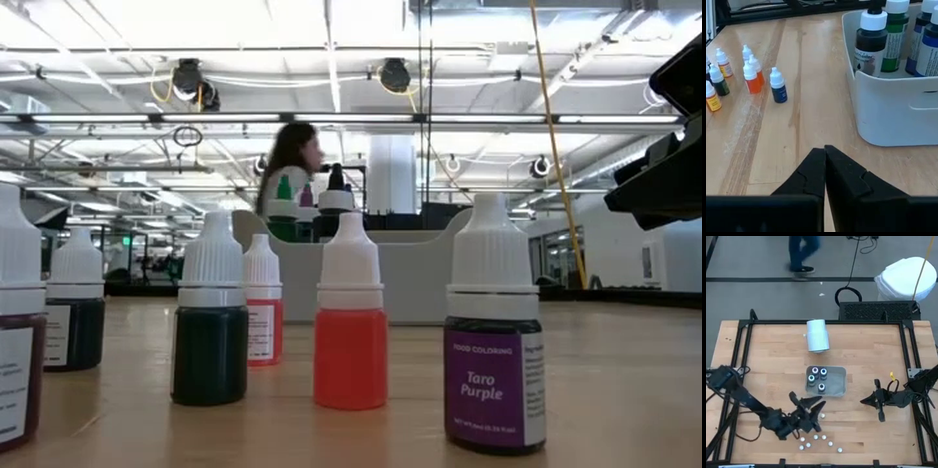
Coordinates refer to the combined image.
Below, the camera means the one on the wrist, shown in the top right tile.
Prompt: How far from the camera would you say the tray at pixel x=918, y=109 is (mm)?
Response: Roughly 177 millimeters.

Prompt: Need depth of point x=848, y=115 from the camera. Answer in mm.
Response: Roughly 255 millimeters.

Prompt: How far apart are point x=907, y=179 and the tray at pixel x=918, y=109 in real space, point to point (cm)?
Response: Roughly 6.0 centimeters.

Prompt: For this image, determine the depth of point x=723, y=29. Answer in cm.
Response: Roughly 57.1 centimeters.

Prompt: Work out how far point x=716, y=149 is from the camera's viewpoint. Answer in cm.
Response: Roughly 22.4 centimeters.

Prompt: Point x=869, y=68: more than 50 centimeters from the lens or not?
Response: Nope.

